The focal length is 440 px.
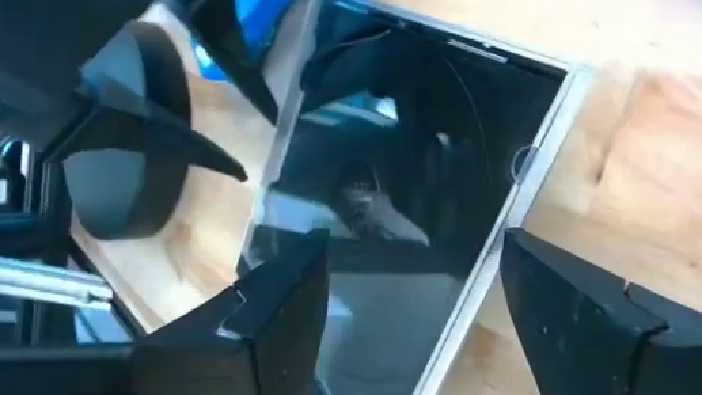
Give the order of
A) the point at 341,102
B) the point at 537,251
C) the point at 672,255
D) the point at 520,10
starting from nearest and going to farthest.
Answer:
the point at 537,251
the point at 672,255
the point at 520,10
the point at 341,102

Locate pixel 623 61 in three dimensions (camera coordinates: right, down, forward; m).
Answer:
(0.074, -0.037, 0.113)

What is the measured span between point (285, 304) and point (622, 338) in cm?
5.0

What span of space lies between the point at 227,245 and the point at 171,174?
0.188 ft

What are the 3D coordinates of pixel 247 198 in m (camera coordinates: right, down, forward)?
(-0.056, 0.001, 0.245)

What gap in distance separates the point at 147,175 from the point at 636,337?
0.268m

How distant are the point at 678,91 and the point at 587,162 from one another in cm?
2.8

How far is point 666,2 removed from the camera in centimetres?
10.5

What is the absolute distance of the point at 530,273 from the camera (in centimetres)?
8.5

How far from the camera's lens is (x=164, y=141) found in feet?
0.591

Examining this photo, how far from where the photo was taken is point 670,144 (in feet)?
0.351

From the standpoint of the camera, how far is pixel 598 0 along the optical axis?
0.380 feet

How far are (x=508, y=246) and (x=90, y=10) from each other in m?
0.115

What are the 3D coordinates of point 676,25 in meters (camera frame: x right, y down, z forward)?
(0.083, -0.044, 0.104)

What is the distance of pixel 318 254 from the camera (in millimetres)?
92

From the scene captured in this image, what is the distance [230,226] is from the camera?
259mm

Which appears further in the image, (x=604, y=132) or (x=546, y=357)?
(x=604, y=132)

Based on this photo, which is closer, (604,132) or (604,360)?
(604,360)

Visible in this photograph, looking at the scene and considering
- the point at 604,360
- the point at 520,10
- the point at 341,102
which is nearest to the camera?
the point at 604,360

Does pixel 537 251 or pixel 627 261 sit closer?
pixel 537 251

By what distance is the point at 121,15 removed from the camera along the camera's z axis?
0.368 feet

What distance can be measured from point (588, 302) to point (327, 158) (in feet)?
0.406

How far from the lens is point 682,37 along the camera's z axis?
10.3 centimetres
